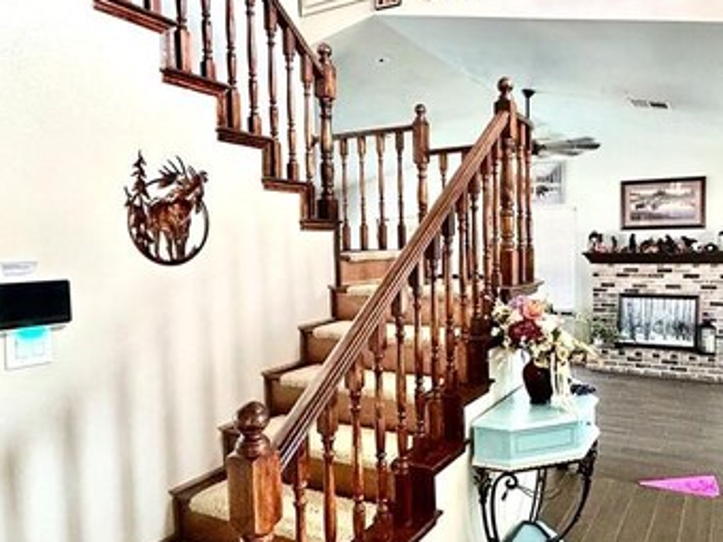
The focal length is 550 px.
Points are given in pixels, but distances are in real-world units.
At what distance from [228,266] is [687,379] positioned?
19.6ft

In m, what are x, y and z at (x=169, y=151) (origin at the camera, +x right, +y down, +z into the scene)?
(-0.75, -0.49, 2.48)

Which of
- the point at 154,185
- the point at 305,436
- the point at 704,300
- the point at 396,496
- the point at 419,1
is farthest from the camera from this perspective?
the point at 704,300

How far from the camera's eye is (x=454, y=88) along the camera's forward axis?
17.9ft

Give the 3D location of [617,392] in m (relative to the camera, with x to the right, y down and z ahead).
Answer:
(2.96, 1.40, 5.86)

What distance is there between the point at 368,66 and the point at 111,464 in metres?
3.87

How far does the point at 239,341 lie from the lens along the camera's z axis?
2766 millimetres

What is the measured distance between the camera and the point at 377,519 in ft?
6.42

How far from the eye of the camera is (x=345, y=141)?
3.77 metres

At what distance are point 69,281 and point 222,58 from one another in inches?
64.7

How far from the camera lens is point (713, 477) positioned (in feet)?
11.3

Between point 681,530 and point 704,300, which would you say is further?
point 704,300

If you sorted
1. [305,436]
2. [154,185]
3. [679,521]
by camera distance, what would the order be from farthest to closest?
[679,521]
[154,185]
[305,436]

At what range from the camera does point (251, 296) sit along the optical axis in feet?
9.32

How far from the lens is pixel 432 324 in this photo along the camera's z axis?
225 cm

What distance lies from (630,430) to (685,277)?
111 inches

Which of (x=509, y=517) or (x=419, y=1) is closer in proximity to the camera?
(x=509, y=517)

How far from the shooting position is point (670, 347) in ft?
21.2

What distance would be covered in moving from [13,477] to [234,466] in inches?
40.8

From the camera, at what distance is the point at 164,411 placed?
2.45 metres

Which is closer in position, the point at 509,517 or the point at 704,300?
the point at 509,517

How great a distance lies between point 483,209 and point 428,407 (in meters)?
0.94

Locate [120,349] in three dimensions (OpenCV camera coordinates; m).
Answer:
(-0.87, 0.30, 2.30)
